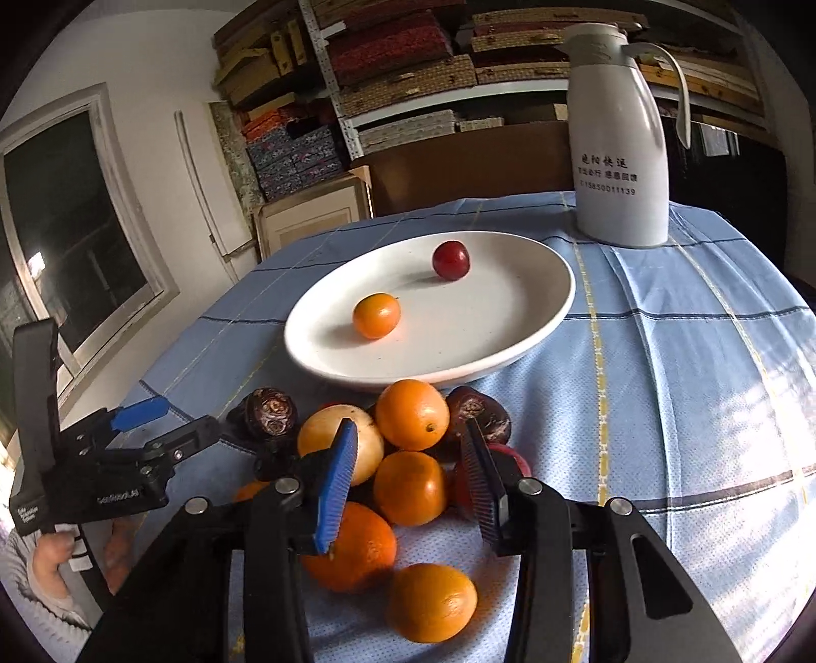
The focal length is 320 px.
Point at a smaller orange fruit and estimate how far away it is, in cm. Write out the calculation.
Pixel: (375, 316)
Opposite edges: (356, 328), (398, 302)
Size in pixels = √((398 − 356)² + (328 − 302)²) = 49 px
True size ≈ 4.2 cm
Distance = focal length × true size ÷ size in pixels = 320 × 4.2 ÷ 49 = 27.4 cm
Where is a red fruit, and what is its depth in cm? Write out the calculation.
Pixel: (452, 261)
Opposite edges: (446, 242), (455, 280)
Size in pixels = √((455 − 446)² + (280 − 242)²) = 39 px
True size ≈ 4.0 cm
Distance = focal length × true size ÷ size in pixels = 320 × 4.0 ÷ 39 = 32.8 cm
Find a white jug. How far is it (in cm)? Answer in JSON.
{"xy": [616, 130], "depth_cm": 23.4}
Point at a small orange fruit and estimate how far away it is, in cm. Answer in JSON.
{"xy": [432, 599], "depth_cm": 8.7}
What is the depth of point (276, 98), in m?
1.121
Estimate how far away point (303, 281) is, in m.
0.463
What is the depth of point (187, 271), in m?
1.111
